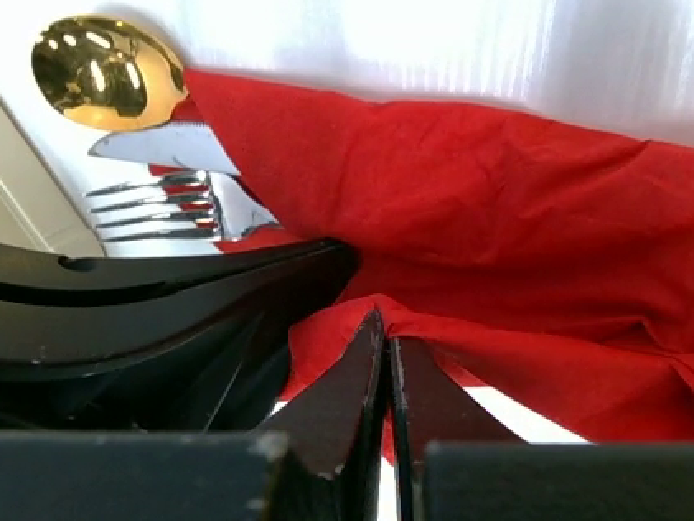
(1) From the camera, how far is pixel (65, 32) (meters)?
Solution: around 0.212 meters
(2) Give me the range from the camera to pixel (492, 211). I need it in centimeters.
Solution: around 16.4 centimeters
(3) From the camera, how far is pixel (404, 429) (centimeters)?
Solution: around 8.3 centimeters
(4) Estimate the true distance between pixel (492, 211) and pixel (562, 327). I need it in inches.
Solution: around 1.3 inches
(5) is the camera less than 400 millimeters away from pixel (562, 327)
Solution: yes
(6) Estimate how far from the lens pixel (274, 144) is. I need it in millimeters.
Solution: around 196 millimeters
